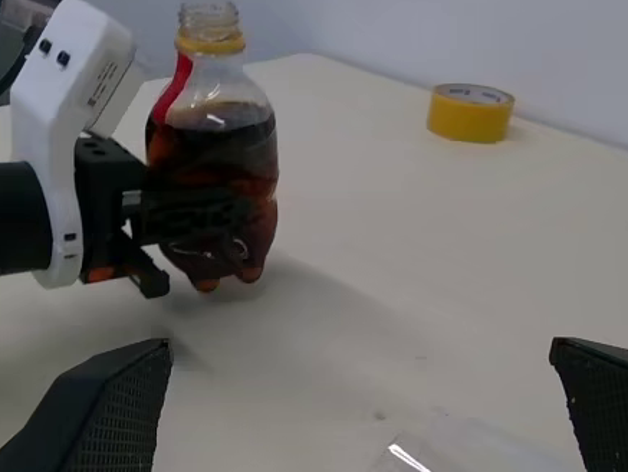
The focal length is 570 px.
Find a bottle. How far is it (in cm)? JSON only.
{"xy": [211, 125], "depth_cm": 27.2}
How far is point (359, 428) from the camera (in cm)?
25.8
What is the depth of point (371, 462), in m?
0.243
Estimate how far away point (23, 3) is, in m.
0.793
